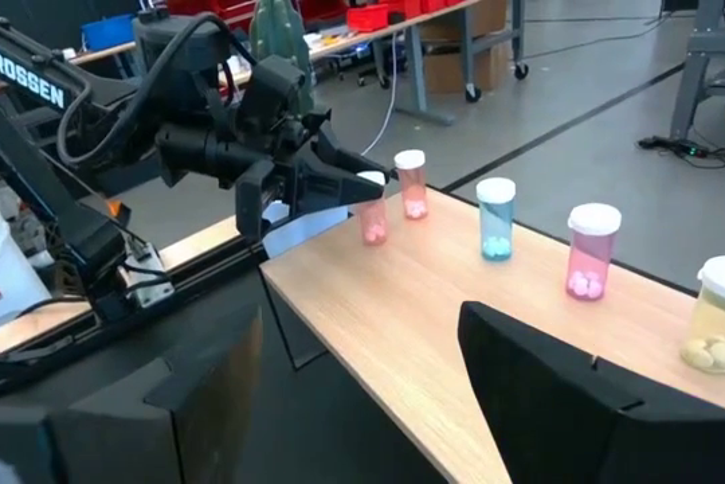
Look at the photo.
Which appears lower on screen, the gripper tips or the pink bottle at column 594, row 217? The gripper tips are lower in the shot.
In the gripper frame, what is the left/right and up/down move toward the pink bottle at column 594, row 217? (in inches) To center the pink bottle at column 594, row 217 on the tool axis, the gripper moves 6.2 inches to the right and 0.8 inches down.
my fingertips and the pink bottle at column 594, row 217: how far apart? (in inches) From the fingertips, the distance to the pink bottle at column 594, row 217 comes to 8.7 inches.
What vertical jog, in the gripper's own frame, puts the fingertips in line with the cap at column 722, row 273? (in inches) The gripper's vertical error to the cap at column 722, row 273, expressed in its own frame, is 1.2 inches down.
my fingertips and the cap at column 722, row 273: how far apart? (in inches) From the fingertips, the distance to the cap at column 722, row 273 comes to 8.4 inches.
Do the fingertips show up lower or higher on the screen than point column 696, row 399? The fingertips are higher in the image.
